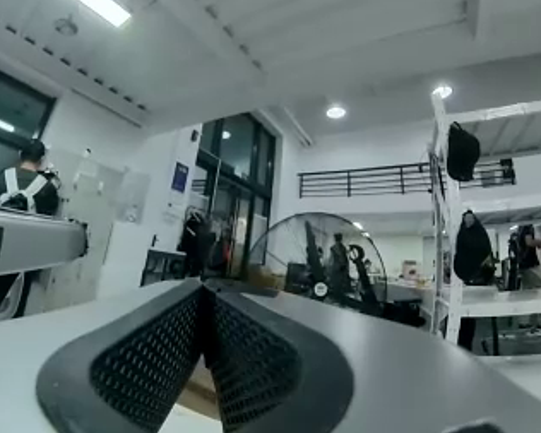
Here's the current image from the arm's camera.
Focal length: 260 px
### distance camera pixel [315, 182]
25.9ft

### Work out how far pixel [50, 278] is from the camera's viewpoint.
6.3ft

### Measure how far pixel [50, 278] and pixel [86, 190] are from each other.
3.1ft

